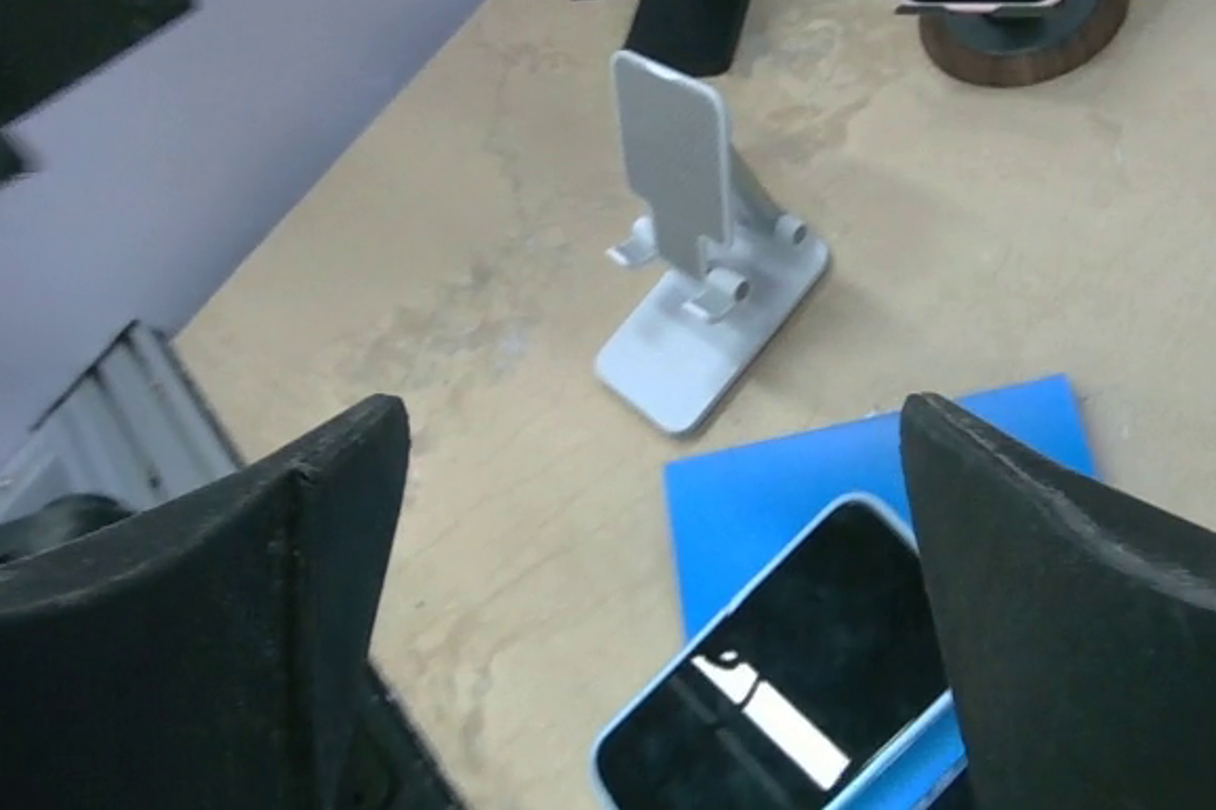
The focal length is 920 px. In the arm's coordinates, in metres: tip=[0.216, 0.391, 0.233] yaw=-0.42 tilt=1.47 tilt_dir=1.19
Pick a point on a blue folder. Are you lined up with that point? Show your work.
Blue folder: pixel (747, 493)
Going straight down, the gripper lands at: (907, 659)
Error right in the image ≈ -0.054 m
Error up in the image ≈ 0.069 m
Image right, in the arm's axes = (cos(yaw), sin(yaw)) = (cos(-0.42), sin(-0.42)) = (0.913, -0.408)
Image up, in the arm's axes = (-sin(yaw), cos(yaw)) = (0.408, 0.913)
Move = error right * image right + error up * image up = -0.054 * (0.913, -0.408) + 0.069 * (0.408, 0.913) = (-0.021, 0.085) m
Goal = tip + move = (0.216, 0.391) + (-0.021, 0.085) = (0.195, 0.476) m
Distance to move = sqrt((-0.021)^2 + 0.085^2) = 0.088 m
Lined up (within 0.02 m)? 0.088 >= 0.02, so no
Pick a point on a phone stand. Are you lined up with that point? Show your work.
Phone stand: pixel (766, 278)
Going straight down, the gripper lands at: (907, 659)
Error right in the image ≈ -0.040 m
Error up in the image ≈ 0.170 m
Image right, in the arm's axes = (cos(yaw), sin(yaw)) = (cos(-0.42), sin(-0.42)) = (0.913, -0.408)
Image up, in the arm's axes = (-sin(yaw), cos(yaw)) = (0.408, 0.913)
Move = error right * image right + error up * image up = -0.040 * (0.913, -0.408) + 0.170 * (0.408, 0.913) = (0.033, 0.172) m
Goal = tip + move = (0.216, 0.391) + (0.033, 0.172) = (0.249, 0.563) m
Distance to move = sqrt(0.033^2 + 0.172^2) = 0.175 m
Lined up (within 0.02 m)? 0.175 >= 0.02, so no
